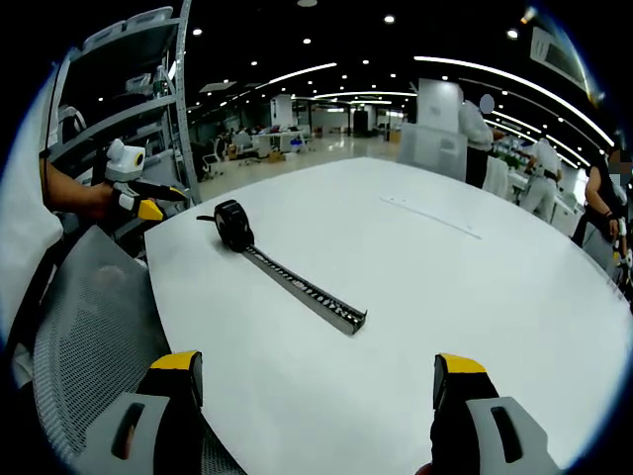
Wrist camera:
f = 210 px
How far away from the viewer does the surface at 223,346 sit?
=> roughly 206 mm
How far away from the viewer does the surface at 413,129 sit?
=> roughly 1013 mm
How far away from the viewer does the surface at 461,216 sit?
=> roughly 436 mm
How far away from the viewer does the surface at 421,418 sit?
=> roughly 133 mm
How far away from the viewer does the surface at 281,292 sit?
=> roughly 274 mm
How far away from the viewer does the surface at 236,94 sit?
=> roughly 4673 mm
